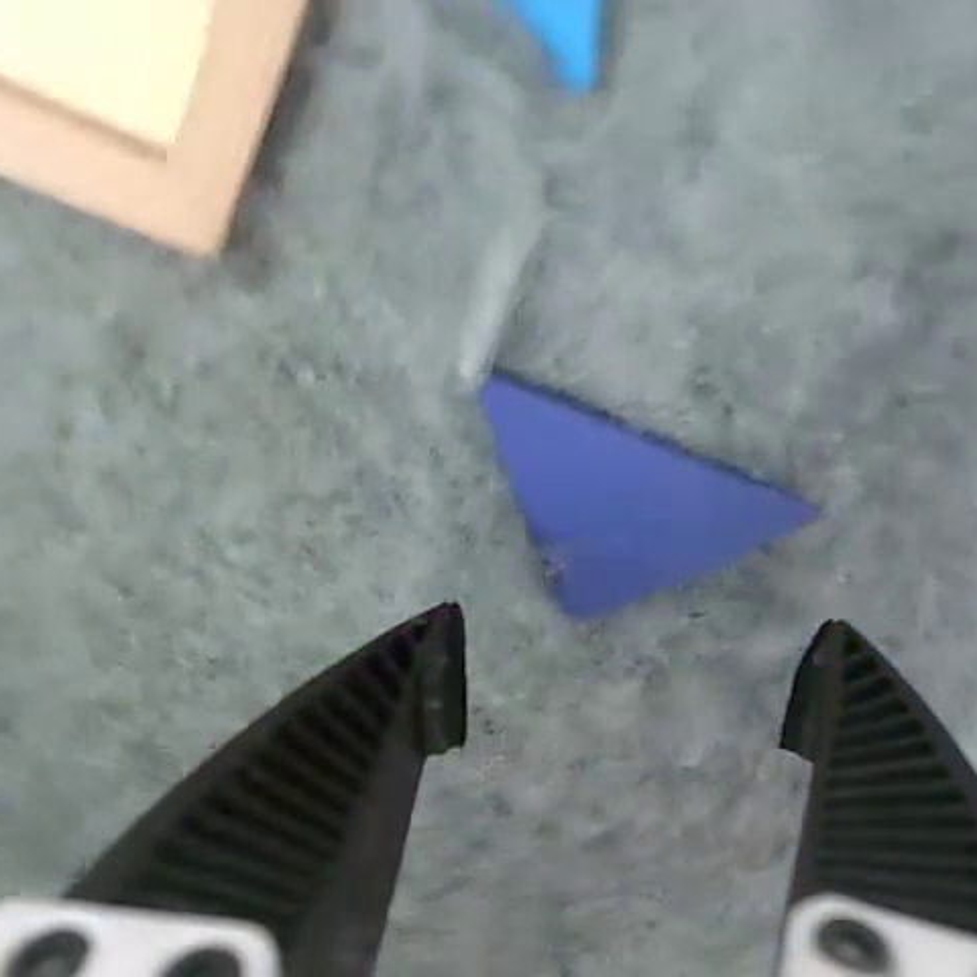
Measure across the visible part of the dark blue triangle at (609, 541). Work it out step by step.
True size ≈ 3.5 cm
Edges: (579, 614), (655, 434)
Size in pixels = sqrt((655 - 579)^2 + (614 - 434)^2) = 195 px
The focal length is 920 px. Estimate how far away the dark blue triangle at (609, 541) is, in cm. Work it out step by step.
Distance = focal length * true size / size in pixels = 920 * 3.5 / 195 = 16.5 cm
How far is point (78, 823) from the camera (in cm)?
16.5
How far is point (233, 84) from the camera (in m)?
0.124
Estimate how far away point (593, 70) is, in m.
0.138
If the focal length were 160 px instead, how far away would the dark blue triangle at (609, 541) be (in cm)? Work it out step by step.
Distance = focal length * true size / size in pixels = 160 * 3.5 / 195 = 2.9 cm
